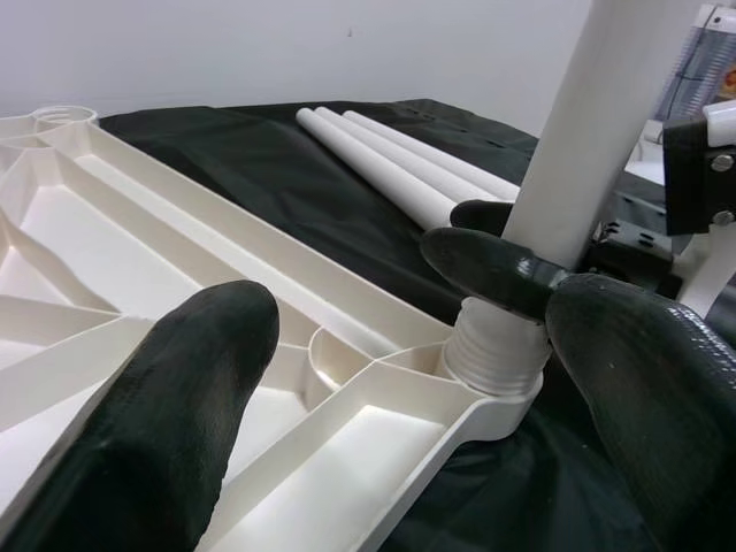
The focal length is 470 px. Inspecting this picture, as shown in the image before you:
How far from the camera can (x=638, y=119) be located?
0.175 metres

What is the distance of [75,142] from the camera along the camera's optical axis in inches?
15.04

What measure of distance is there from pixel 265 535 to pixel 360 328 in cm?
13.8

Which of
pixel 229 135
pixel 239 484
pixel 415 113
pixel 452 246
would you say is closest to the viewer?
pixel 239 484

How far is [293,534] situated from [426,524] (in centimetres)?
5.9

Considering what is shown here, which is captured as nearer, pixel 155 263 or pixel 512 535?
pixel 512 535

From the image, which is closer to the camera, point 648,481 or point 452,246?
point 648,481

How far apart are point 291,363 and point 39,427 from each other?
108 mm

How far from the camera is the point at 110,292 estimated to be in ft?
0.867

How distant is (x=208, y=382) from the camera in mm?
68

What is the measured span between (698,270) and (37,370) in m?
0.286

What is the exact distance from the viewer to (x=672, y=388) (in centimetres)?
6.5

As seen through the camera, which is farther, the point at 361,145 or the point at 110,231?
the point at 361,145

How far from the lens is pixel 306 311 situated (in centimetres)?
28.1

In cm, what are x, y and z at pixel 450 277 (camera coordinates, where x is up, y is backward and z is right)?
(-0.2, -20.4, 3.4)

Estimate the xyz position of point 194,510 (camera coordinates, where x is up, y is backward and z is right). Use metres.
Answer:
(-0.035, -0.067, -0.026)

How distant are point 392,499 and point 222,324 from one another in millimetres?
126

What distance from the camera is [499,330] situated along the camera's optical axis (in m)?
0.217

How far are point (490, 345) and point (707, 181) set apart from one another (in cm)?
11.0

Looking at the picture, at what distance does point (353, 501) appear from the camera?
0.584 feet

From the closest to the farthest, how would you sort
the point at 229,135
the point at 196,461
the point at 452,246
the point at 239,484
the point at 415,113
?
1. the point at 196,461
2. the point at 239,484
3. the point at 452,246
4. the point at 229,135
5. the point at 415,113

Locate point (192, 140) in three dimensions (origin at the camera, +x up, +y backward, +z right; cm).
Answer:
(12.7, -44.0, -17.4)

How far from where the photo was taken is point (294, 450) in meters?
0.188
